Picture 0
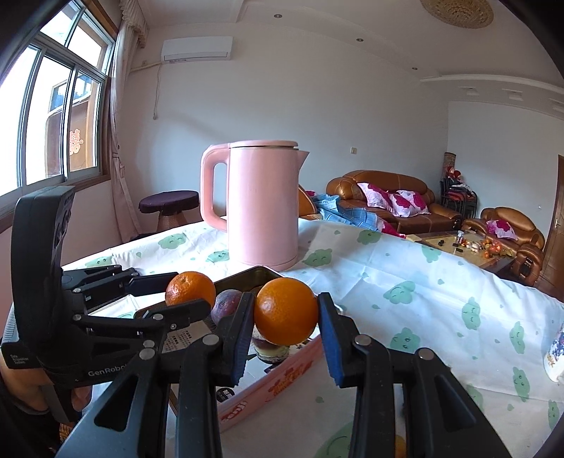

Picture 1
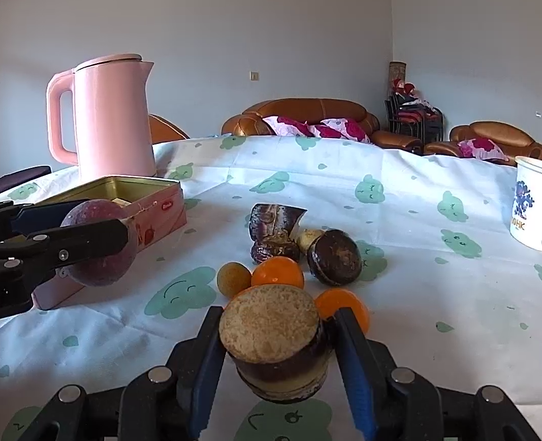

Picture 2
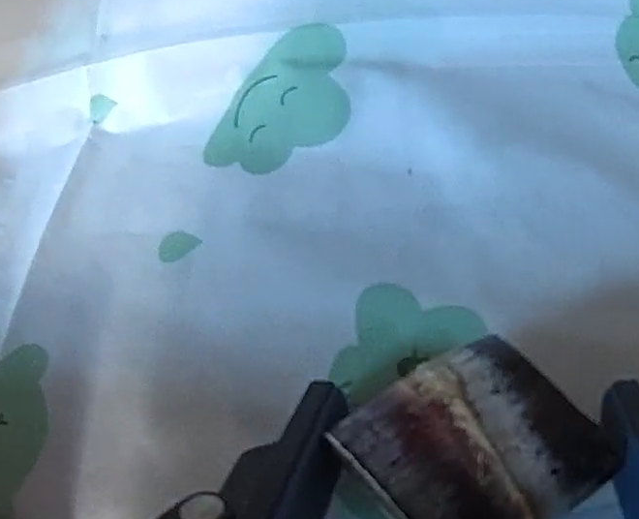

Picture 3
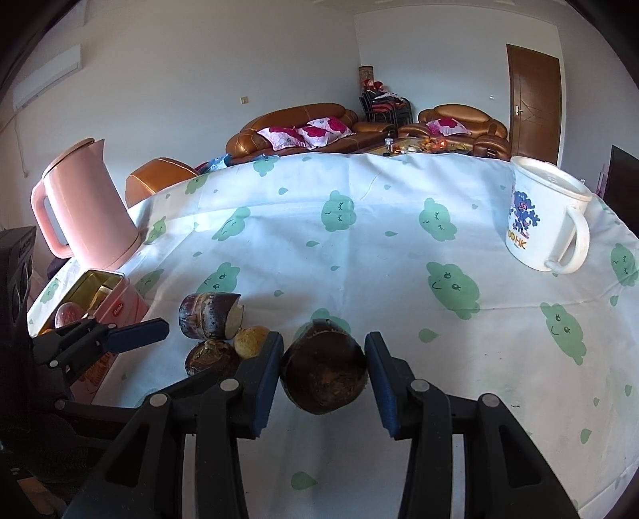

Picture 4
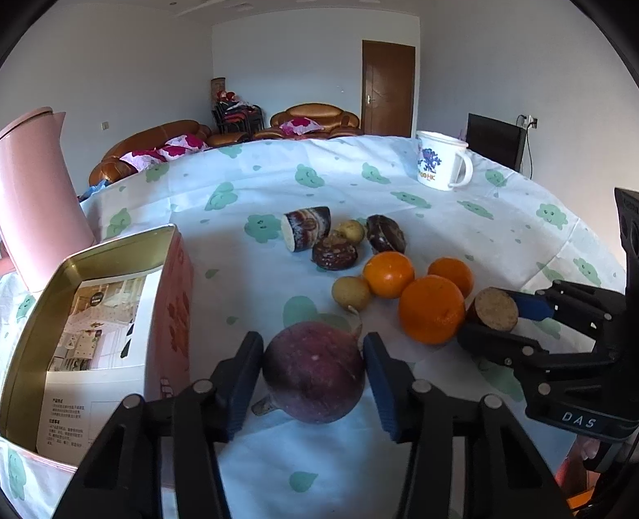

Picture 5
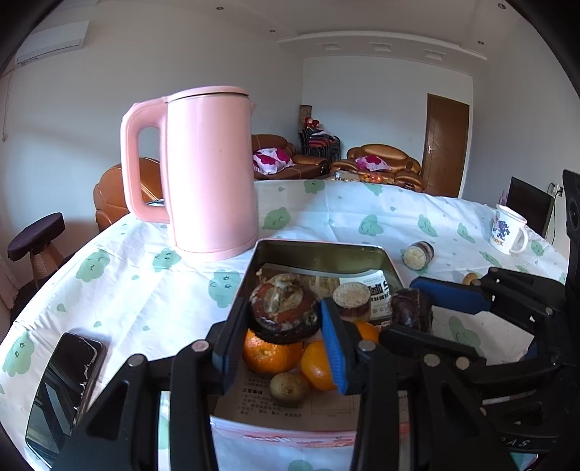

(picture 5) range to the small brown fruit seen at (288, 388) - 0.12 m.
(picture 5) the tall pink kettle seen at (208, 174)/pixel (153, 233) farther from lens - Pixel (153, 233).
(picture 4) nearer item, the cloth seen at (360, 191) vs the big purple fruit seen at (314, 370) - The big purple fruit.
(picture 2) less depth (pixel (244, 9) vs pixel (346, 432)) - Pixel (346, 432).
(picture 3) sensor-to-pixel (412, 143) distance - 1.80 m.
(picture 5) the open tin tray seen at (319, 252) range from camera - 0.26 m.
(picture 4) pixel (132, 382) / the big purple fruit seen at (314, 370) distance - 0.13 m.
